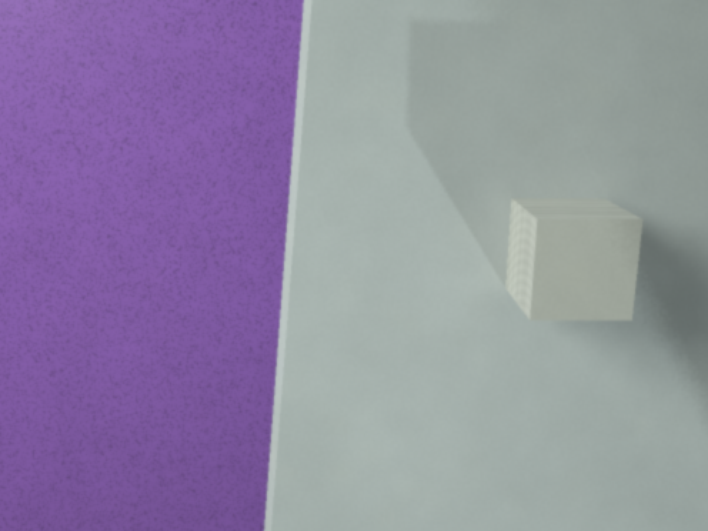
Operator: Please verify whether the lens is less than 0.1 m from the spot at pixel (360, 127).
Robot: no
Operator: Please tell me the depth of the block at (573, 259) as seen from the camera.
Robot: 0.179 m
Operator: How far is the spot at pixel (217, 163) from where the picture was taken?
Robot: 0.843 m
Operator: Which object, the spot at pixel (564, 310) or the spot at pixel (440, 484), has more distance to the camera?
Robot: the spot at pixel (440, 484)
